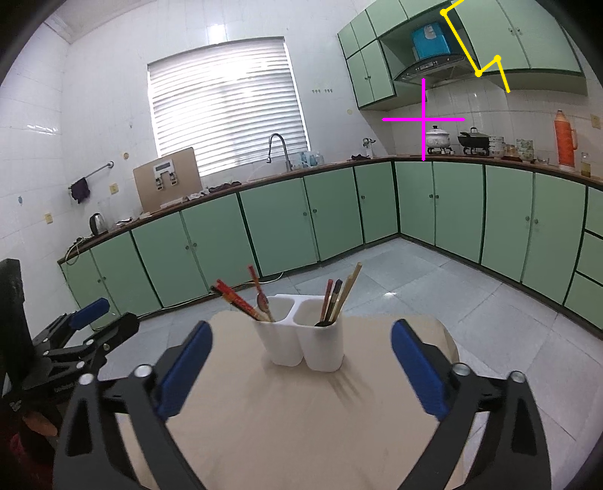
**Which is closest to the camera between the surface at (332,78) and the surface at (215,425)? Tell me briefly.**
I'd say the surface at (215,425).

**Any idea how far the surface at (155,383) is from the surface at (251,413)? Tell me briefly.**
~0.33 m

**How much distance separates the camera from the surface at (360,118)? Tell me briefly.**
About 2.17 m.

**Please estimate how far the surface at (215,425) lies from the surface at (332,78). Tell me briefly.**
Approximately 2.78 m.

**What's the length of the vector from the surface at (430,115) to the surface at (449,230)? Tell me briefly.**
Close to 1.23 m.

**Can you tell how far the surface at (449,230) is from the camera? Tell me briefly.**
1.49 m from the camera.

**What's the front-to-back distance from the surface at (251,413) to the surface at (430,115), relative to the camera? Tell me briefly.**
Looks like 1.39 m.

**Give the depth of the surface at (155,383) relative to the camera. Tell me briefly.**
Roughly 0.07 m from the viewpoint.

